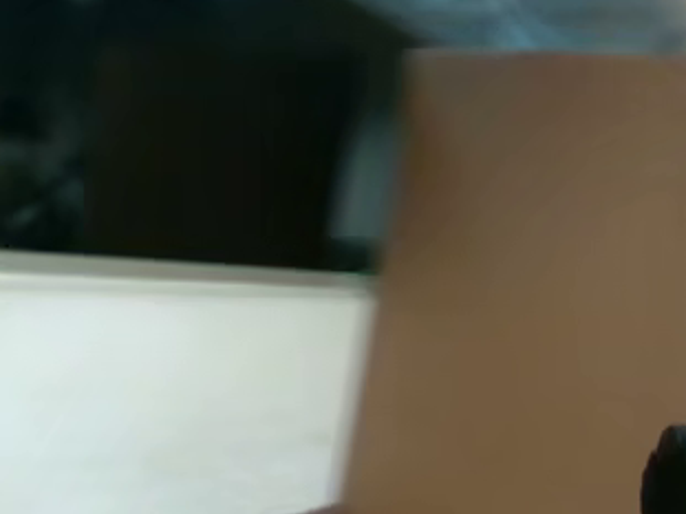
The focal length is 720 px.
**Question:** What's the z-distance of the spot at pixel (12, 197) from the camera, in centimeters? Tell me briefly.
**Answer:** The distance from the camera to the spot at pixel (12, 197) is 76.8 centimeters.

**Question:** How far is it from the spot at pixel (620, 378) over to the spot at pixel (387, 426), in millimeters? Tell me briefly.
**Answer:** The distance from the spot at pixel (620, 378) to the spot at pixel (387, 426) is 385 millimeters.

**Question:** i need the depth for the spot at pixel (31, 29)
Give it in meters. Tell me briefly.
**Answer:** From where the picture was taken, the spot at pixel (31, 29) is about 0.756 meters away.

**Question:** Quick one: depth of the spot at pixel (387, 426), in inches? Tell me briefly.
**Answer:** In camera coordinates, the spot at pixel (387, 426) has a depth of 46.0 inches.

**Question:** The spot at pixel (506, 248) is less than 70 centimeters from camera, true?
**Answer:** No.

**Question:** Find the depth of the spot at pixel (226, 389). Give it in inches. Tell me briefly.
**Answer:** Relative to the camera, the spot at pixel (226, 389) sits at a depth of 38.2 inches.

